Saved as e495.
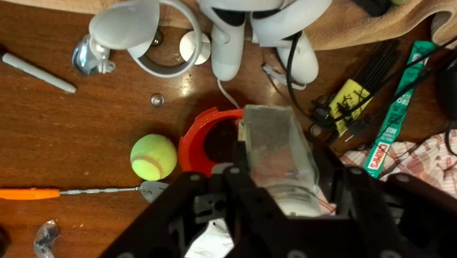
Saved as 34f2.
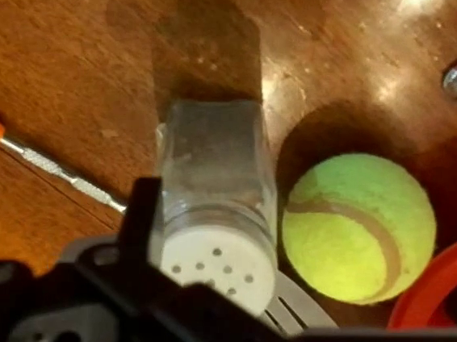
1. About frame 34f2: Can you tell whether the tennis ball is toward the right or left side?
Right.
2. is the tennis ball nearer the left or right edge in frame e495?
Left.
